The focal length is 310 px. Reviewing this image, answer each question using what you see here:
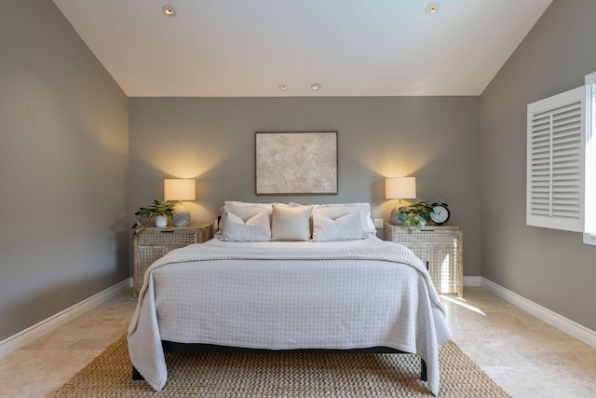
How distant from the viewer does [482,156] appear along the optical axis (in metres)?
3.75

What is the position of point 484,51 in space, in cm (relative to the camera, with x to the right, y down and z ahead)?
(193, -152, 316)

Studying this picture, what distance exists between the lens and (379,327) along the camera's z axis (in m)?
1.79

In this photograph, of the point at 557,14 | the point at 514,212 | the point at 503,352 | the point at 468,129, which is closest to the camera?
the point at 503,352

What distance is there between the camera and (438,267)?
11.1 ft

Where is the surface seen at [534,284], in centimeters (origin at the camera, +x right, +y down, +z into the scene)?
(223, 81, 288)

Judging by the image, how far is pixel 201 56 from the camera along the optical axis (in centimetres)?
320

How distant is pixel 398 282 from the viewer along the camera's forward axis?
5.91 feet

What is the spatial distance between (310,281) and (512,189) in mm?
2613

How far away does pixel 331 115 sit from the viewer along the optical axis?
3840 mm

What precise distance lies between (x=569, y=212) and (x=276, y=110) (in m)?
3.05

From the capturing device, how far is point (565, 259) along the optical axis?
2.52 meters

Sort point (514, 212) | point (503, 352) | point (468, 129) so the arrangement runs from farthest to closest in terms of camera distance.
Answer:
point (468, 129)
point (514, 212)
point (503, 352)

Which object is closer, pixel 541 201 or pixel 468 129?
pixel 541 201

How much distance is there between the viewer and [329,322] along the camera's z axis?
1797 millimetres

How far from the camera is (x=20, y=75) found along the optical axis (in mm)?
2357

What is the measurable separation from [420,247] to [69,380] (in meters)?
3.20

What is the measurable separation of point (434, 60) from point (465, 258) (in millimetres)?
2374

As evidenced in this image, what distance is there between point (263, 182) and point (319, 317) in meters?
2.29

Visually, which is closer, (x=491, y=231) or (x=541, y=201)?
(x=541, y=201)

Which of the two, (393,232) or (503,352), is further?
(393,232)

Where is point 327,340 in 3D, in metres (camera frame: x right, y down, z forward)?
(0.17, 0.83, 1.79)

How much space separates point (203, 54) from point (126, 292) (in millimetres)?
2869
